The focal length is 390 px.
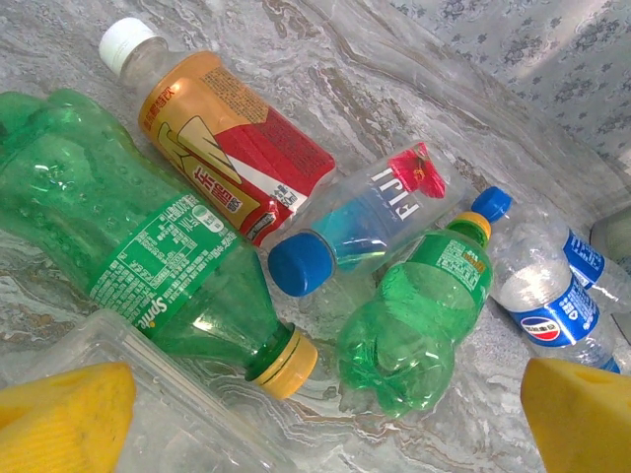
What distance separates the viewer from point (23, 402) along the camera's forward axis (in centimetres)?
7.1

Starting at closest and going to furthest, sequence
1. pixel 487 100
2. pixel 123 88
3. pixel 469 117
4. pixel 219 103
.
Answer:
1. pixel 219 103
2. pixel 123 88
3. pixel 469 117
4. pixel 487 100

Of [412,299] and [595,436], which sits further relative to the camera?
[412,299]

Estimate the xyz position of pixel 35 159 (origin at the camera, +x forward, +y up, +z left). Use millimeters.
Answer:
(138, 28, 103)

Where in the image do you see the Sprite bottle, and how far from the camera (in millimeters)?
[149, 237], 140 millimeters

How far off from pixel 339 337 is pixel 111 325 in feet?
0.379

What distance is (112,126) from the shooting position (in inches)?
6.20

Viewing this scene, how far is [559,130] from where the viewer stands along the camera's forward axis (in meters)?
0.568

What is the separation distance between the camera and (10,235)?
169 mm

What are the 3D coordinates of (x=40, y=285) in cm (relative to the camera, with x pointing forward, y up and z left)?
(16.8, -2.1, 12.2)

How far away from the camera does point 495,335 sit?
311 millimetres

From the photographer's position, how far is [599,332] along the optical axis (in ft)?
0.949

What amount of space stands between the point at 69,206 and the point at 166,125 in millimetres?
67

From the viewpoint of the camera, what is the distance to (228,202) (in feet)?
0.656

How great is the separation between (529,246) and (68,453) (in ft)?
0.957

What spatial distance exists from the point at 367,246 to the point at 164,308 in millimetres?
109

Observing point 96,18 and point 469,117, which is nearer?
point 96,18

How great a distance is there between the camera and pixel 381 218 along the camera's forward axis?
21.2 cm
